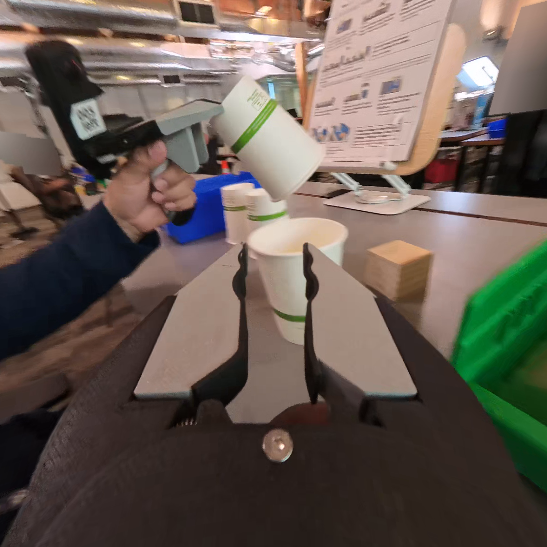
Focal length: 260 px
Taking the green bin at [516, 343] as the reference, the spot at [81, 327] is farther away by 154 cm.
The distance separating the green bin at [516, 343] and the wooden cube at [397, 269] is roughly 12 cm.
The spot at [88, 118] sits 28 cm from the camera.
The distance from the camera to the spot at [172, 9] is 382 cm.
The distance from the camera to the wooden cube at [397, 269] is 28 cm.
The distance between the lens and the poster stand at [384, 63] is 49 cm.
The straight-line distance between the spot at [176, 374] and the poster stand at [384, 63] is 66 cm.
The camera is separated from the spot at [155, 369] by 7 cm.
